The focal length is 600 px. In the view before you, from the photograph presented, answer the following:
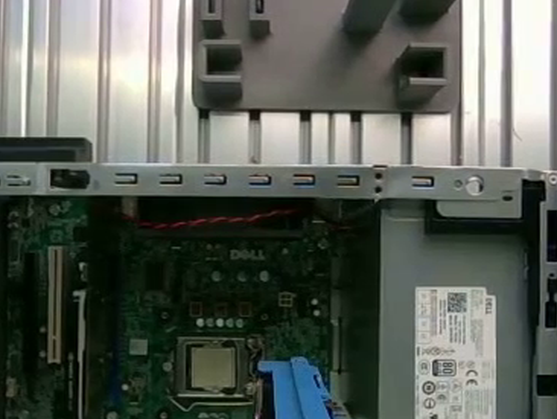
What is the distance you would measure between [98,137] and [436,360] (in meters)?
0.304

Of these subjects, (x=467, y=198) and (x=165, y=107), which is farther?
(x=165, y=107)

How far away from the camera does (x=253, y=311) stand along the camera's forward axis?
17.57 inches

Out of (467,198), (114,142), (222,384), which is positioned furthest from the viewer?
(114,142)

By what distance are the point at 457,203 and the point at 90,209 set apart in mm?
244

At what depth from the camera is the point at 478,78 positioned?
1.587ft

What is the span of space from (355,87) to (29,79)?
9.99 inches

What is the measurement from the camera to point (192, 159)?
470 mm

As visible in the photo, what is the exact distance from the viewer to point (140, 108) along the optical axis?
0.472 meters

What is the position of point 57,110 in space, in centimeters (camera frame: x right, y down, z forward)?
(-17.3, -7.7, 47.0)

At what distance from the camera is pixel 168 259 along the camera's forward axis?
449 mm

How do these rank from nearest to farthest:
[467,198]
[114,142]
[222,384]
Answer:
1. [467,198]
2. [222,384]
3. [114,142]

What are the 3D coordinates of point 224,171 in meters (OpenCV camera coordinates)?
(-0.027, -0.018, 0.299)

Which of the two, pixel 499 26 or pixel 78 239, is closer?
pixel 78 239

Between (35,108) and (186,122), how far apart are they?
0.388ft

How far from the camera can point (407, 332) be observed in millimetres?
311

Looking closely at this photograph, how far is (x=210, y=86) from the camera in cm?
44.1

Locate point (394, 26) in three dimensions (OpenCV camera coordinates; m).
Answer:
(0.090, -0.141, 0.479)

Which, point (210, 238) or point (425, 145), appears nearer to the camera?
point (210, 238)

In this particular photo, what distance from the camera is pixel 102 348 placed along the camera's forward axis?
397mm

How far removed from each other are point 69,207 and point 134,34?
0.476 ft

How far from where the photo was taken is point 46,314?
43.7 centimetres

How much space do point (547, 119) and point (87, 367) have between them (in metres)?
0.390
